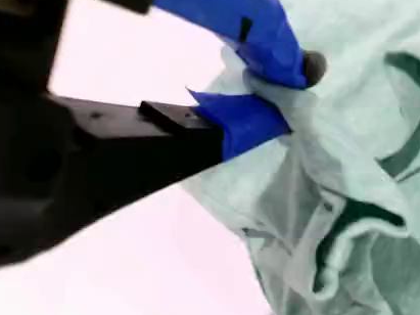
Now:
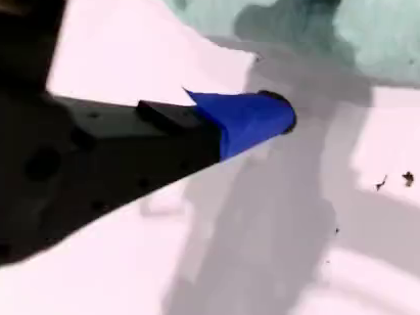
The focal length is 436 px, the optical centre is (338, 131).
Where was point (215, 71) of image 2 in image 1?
out of view
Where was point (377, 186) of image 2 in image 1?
out of view
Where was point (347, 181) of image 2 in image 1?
out of view
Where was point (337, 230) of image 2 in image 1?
out of view
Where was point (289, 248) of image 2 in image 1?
out of view
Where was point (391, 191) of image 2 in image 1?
out of view
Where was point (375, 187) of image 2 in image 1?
out of view
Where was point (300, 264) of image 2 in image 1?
out of view
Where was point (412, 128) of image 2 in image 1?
out of view
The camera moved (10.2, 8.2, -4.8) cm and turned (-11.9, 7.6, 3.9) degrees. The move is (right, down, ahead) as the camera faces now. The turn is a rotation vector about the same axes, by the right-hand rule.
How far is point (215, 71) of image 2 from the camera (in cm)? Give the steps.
Match in image 1: out of view, so can't triangulate
Estimated depth ≈ 15.5 cm
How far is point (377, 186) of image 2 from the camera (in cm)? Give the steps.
Match in image 1: out of view, so can't triangulate
Estimated depth ≈ 11.7 cm
